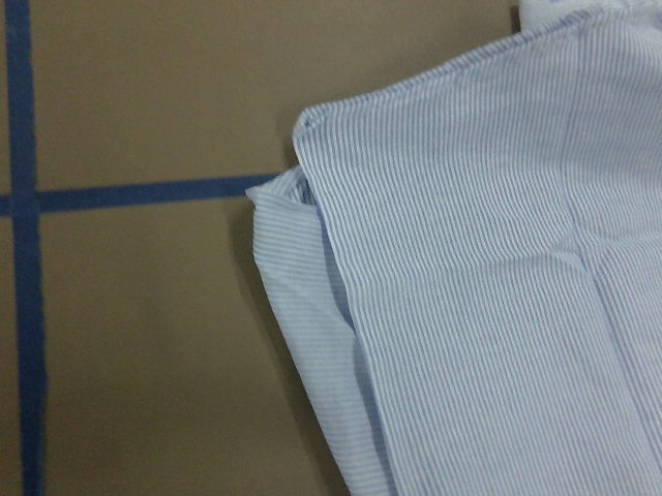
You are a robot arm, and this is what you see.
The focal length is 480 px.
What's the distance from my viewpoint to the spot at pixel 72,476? Around 175 mm
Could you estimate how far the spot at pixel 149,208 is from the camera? Around 203 mm
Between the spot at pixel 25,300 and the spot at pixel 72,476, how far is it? Around 68 mm
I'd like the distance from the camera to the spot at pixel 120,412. Around 184 mm
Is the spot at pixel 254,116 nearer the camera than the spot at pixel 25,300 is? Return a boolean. False
